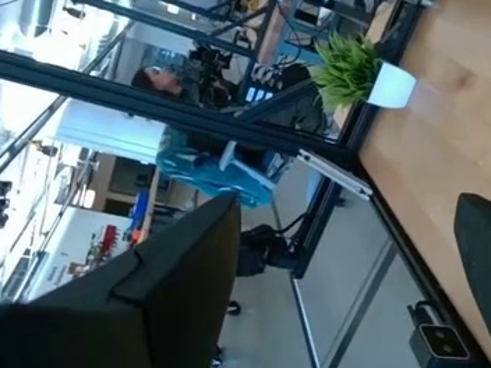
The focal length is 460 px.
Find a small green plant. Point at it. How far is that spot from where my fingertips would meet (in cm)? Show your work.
Where the fingertips would meet: pixel (354, 211), depth ≈ 10.9 cm
Small green plant: pixel (345, 75), depth ≈ 67.8 cm
Forward = object depth - fingertip depth = 67.8 - 10.9 = 56.9 cm
Right of the fingertips ≈ 4.2 cm
Down from the fingertips ≈ -10.6 cm
Distance = √(forward² + right² + down²) = √(56.9² + 4.2² + (-10.6)²) = 58.0 cm
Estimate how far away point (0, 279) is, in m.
4.46
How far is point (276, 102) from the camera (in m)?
0.78
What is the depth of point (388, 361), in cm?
188.5
